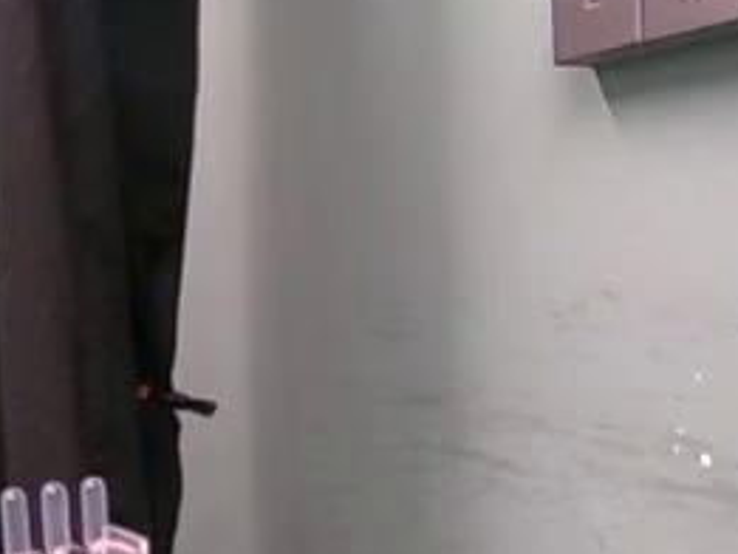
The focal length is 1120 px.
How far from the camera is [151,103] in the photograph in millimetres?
1219

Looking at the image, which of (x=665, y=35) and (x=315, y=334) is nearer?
(x=665, y=35)

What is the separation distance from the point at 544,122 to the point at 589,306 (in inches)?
6.14

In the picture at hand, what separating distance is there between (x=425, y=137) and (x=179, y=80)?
1.090 ft

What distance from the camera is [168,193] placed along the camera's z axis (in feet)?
4.096

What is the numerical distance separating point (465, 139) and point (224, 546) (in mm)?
700

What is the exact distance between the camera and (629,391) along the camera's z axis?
854 mm

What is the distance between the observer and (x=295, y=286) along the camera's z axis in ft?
4.177

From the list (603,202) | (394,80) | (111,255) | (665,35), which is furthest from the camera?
(394,80)

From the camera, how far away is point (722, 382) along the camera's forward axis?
78.0 cm

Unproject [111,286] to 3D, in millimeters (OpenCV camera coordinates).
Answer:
(-226, 10, 972)

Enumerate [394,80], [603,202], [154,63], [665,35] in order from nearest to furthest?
[665,35] → [603,202] → [394,80] → [154,63]

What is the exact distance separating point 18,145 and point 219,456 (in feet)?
2.104

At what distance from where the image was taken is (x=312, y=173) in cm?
123.6

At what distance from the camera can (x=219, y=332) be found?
4.714 ft

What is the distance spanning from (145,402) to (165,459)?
0.074 meters

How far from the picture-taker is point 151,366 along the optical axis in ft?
4.082

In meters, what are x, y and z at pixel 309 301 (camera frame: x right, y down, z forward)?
(-0.067, 0.029, 1.250)

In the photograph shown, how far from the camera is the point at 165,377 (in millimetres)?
1269

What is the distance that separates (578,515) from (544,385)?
111mm

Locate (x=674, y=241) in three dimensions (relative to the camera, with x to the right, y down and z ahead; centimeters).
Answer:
(21.8, -2.4, 81.7)

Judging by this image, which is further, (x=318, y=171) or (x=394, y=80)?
(x=318, y=171)

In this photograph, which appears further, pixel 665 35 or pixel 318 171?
pixel 318 171
